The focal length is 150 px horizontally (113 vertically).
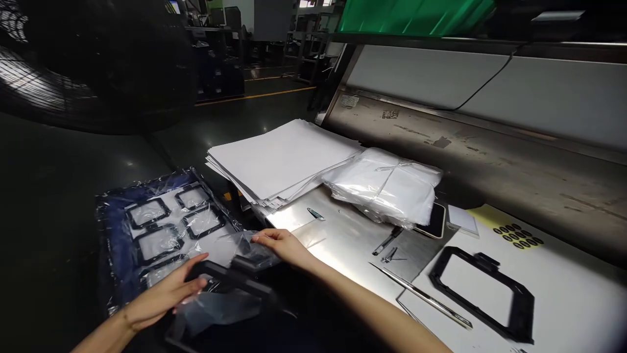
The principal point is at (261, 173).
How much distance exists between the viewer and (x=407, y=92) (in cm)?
45.5

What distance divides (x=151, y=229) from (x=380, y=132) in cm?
100.0

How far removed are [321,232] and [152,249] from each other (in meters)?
0.595

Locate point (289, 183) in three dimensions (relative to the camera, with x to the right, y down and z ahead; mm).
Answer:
(81, 38, 452)

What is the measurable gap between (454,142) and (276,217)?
591 mm

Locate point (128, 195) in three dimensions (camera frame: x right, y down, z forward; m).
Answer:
(-0.560, 0.122, 0.649)

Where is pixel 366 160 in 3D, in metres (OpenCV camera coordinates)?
(0.333, -0.055, 0.495)

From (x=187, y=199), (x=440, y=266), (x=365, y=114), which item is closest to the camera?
(x=440, y=266)

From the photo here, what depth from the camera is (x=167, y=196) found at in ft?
2.362

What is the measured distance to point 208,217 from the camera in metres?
0.639

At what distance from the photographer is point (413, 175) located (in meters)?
0.438

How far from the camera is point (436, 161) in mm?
513

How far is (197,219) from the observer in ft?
2.095

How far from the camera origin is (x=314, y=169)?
0.502 meters

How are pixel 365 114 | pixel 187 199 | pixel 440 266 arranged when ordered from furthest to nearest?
pixel 187 199, pixel 365 114, pixel 440 266

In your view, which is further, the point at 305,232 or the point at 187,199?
the point at 187,199

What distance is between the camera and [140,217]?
62.7 cm

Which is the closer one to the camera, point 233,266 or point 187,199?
point 233,266

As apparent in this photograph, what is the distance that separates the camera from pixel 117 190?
0.621m

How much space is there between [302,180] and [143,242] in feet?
2.134

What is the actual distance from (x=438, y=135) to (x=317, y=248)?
1.855 feet

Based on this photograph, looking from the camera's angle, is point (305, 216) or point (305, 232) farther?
point (305, 216)

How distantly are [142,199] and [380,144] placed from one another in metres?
1.053
